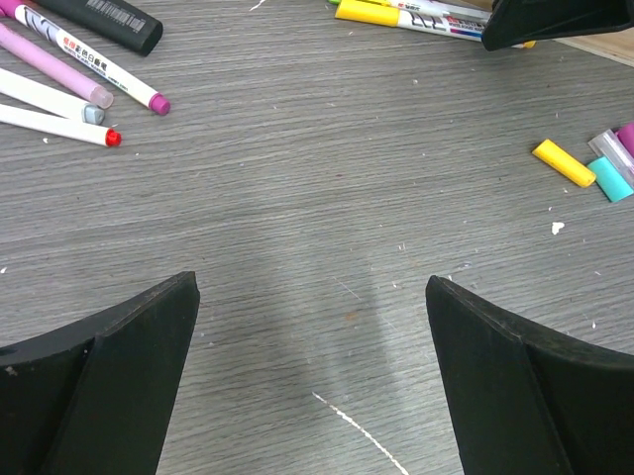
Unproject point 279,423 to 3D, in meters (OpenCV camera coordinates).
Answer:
(-0.019, 0.093, 0.195)

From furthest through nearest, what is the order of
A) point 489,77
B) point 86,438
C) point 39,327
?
point 489,77, point 39,327, point 86,438

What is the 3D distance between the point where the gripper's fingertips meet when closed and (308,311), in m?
0.065

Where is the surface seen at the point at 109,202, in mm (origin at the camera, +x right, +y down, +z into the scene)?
(-112, -20, 209)

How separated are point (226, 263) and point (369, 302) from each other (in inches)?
3.20

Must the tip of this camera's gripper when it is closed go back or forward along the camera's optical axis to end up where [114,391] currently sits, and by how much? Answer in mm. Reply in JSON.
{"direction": "back", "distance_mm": 62}

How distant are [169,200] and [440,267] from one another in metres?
0.159

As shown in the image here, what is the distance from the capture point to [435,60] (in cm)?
26.2

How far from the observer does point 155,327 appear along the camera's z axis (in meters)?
0.109

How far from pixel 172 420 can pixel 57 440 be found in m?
0.132

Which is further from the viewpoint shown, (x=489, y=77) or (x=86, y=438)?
(x=489, y=77)

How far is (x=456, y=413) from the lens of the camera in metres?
0.119

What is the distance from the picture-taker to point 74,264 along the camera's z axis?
0.199 metres

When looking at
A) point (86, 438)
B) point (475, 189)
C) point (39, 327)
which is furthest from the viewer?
point (475, 189)

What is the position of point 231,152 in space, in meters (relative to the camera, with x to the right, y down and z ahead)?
(-0.050, -0.050, 0.225)

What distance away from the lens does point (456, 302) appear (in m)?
0.118

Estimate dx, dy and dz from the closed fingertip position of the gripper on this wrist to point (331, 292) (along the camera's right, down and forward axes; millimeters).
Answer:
(10, 12, 65)

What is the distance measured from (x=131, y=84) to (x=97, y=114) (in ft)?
0.082

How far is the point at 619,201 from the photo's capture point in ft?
0.843

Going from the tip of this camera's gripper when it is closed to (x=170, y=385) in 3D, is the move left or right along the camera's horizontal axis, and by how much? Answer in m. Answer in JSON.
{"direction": "left", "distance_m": 0.044}

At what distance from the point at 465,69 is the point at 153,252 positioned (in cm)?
23.3

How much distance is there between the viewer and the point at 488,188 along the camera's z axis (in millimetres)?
245

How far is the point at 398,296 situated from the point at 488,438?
4.91 inches

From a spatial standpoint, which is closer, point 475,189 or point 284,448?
point 284,448

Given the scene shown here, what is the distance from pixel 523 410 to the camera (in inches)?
3.18

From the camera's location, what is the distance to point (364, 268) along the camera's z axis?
221mm

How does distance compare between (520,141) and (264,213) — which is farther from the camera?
(520,141)
